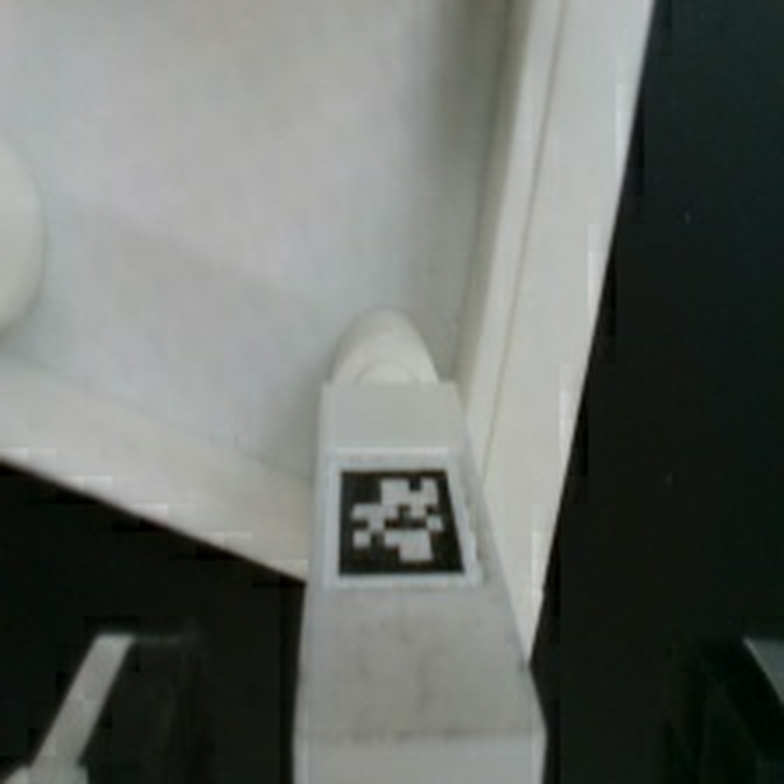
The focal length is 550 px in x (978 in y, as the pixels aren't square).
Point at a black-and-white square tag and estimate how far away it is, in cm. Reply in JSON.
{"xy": [393, 523], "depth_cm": 9.4}
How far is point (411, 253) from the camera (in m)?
0.159
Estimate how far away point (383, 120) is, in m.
0.154
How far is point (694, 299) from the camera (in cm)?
17.0
